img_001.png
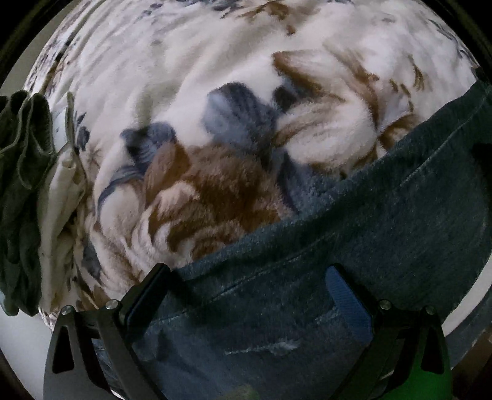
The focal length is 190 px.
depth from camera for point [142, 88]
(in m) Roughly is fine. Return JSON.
{"result_m": 0.15}
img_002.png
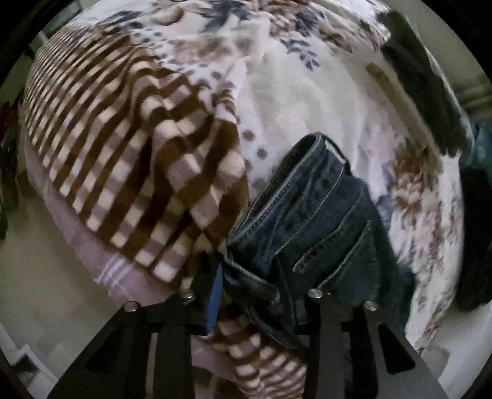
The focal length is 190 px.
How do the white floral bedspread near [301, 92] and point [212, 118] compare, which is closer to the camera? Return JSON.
{"result": "point [212, 118]"}
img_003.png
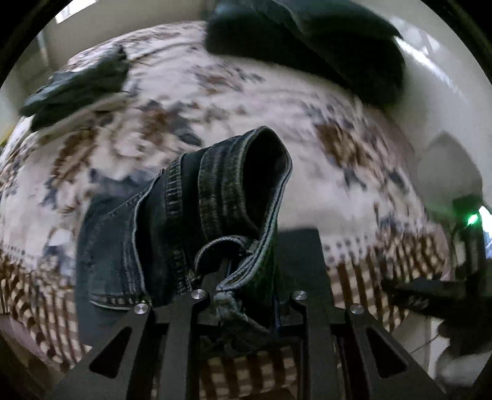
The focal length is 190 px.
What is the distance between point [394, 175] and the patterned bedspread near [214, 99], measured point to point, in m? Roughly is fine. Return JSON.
{"result_m": 0.59}
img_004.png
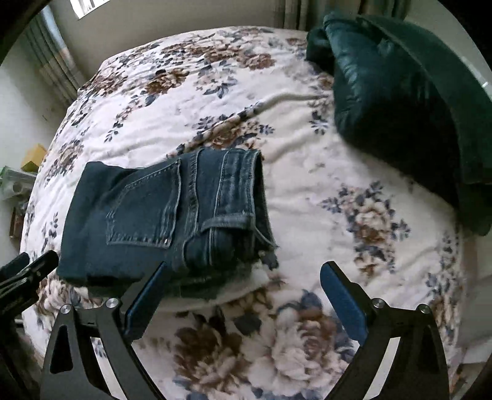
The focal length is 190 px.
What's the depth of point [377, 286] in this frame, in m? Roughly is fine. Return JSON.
{"result_m": 0.25}
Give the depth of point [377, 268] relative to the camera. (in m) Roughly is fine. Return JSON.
{"result_m": 0.26}
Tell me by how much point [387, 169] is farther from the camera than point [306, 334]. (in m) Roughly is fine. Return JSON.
{"result_m": 0.12}
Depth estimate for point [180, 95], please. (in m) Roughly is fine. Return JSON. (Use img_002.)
{"result_m": 0.23}
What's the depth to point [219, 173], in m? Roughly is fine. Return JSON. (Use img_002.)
{"result_m": 0.22}
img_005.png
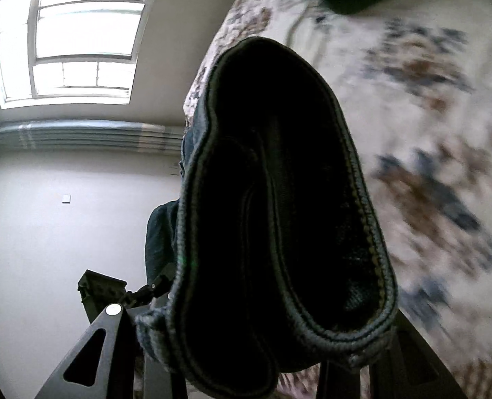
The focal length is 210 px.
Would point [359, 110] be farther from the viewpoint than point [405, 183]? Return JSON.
{"result": true}
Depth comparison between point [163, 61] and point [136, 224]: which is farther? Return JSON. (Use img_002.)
{"result": "point [163, 61]"}
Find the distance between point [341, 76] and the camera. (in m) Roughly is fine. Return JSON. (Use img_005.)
{"result_m": 0.22}
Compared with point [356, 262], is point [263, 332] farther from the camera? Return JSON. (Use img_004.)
{"result": false}
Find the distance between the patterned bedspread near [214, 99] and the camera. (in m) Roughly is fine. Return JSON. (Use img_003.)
{"result_m": 0.47}
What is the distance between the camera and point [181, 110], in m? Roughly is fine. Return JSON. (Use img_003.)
{"result_m": 0.43}
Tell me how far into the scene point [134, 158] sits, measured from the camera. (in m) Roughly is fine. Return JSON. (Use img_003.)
{"result_m": 0.36}
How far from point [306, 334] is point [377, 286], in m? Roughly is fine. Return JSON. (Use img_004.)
{"result_m": 0.15}
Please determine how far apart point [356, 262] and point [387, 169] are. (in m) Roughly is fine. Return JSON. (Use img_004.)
{"result_m": 0.24}
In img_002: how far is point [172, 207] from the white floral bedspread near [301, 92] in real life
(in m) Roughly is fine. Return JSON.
{"result_m": 0.30}
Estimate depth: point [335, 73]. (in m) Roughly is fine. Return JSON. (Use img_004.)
{"result_m": 0.45}
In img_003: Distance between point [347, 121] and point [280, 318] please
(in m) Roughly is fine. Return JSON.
{"result_m": 0.66}
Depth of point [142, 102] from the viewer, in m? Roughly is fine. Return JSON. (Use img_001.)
{"result_m": 0.15}
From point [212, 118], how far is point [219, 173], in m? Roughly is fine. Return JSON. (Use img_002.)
{"result_m": 0.09}
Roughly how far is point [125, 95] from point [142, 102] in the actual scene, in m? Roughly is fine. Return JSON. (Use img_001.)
{"result_m": 0.04}
